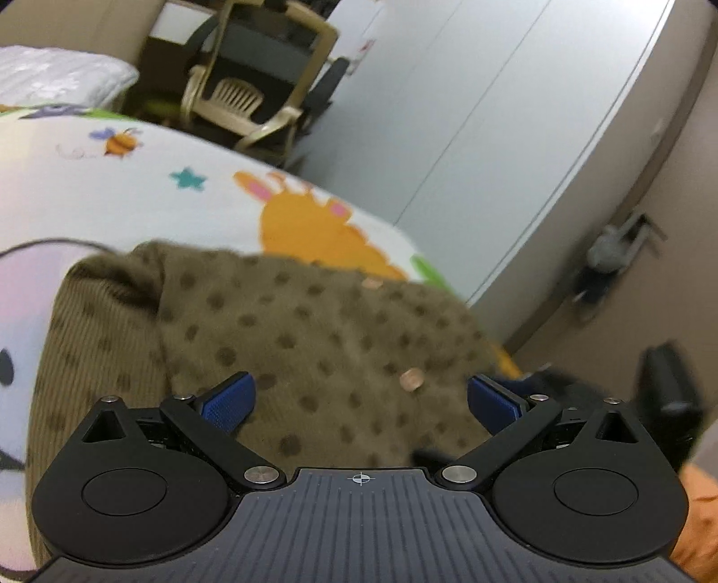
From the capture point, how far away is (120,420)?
0.069m

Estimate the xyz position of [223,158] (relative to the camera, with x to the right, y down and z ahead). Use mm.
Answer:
(-181, -180, 387)

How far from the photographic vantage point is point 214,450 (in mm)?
67

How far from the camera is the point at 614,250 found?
0.827m

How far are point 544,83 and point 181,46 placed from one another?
1241 millimetres

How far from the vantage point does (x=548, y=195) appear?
0.689 m

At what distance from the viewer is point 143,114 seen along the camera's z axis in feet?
3.671

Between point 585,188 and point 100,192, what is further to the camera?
point 585,188

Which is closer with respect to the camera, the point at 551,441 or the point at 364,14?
the point at 551,441

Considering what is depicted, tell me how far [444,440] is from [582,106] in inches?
33.70

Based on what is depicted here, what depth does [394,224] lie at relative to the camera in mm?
1055

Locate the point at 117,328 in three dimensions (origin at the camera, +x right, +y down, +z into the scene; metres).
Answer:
(-0.128, 0.017, 0.141)

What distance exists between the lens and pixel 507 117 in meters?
0.764

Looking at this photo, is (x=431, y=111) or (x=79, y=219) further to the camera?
(x=431, y=111)

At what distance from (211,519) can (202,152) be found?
433mm

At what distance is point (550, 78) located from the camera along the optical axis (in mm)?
657

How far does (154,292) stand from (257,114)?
3.565ft

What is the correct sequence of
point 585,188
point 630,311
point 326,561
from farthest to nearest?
point 630,311
point 585,188
point 326,561

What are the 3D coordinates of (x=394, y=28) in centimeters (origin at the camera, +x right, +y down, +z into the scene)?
(14.7, -115.9, 110.2)

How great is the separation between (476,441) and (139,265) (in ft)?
0.922

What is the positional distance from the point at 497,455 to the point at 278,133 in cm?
118.7

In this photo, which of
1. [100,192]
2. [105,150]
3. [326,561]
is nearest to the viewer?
[326,561]

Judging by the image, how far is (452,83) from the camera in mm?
898
